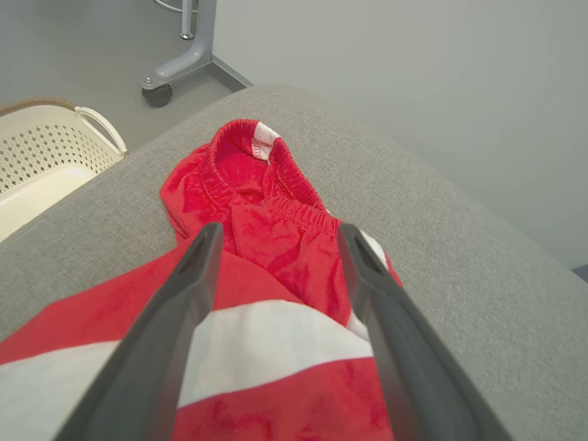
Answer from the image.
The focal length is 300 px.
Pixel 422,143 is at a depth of 590 mm.
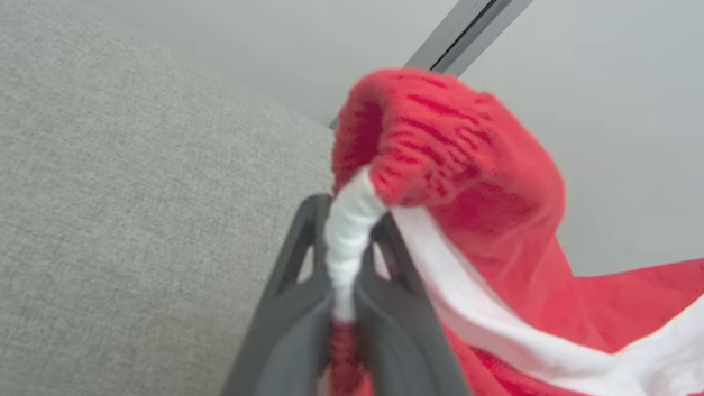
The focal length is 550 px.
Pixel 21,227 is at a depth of 187 mm.
